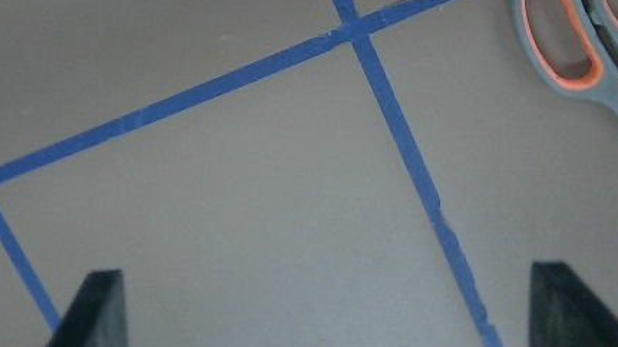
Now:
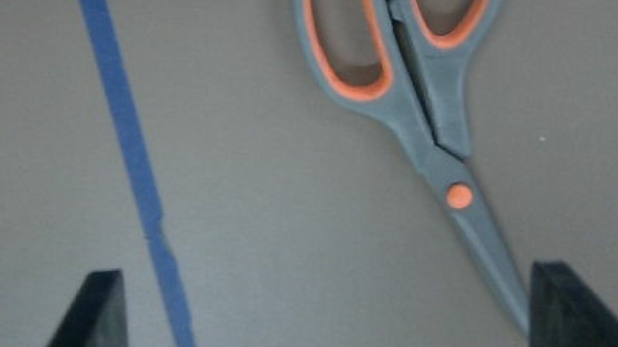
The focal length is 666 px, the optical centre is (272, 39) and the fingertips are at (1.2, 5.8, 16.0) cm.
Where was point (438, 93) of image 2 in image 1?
out of view
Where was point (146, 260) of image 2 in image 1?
[433, 239]
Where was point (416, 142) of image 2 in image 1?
out of view
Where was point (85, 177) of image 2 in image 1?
[378, 183]
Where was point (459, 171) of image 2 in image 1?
out of view
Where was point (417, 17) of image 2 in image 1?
[613, 20]
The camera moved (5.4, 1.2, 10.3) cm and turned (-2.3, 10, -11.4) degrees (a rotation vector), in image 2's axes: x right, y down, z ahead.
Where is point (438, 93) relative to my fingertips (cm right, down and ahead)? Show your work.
Match in image 1: out of view, so can't triangulate
Depth by eye ≈ 25.4 cm
Right of the camera = (x - centre x) * depth / focal length = (438 - 272) * 25.4 / 666 = 6.3 cm
Down from the camera = (y - centre y) * depth / focal length = (93 - 39) * 25.4 / 666 = 2.1 cm
Offset = (right, down, depth) - fingertips = (6.3, 2.1, 25.4) - (1.2, 5.8, 16.0) = (5.1, -3.7, 9.4) cm
Between the fingers? no
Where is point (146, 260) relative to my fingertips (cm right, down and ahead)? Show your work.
Match in image 1: (433, 239)
Lens distortion: small
With the camera's turn undone = (433, 239) rotated by (2.3, -10, 11.4) degrees = (275, 222)
Disparity in x = 275 - 146 = 129 px
Pixels from centre = 275 - 272 = 3 px
Depth = (focal length * move right - pixels from centre * move ahead) / disparity = (666 * 5.4 - 3 * 10.3) / 129 = (3596.4 - 30.9) / 129 = 3565.5 / 129 = 27.6 cm
Right of the camera = (x - centre x) * depth / focal length = (146 - 272) * 27.6 / 666 = -5.2 cm
Down from the camera = (y - centre y) * depth / focal length = (260 - 39) * 27.6 / 666 = 9.2 cm
Offset = (right, down, depth) - fingertips = (-5.2, 9.2, 27.6) - (1.2, 5.8, 16.0) = (-6.4, 3.4, 11.6) cm
Between the fingers? no
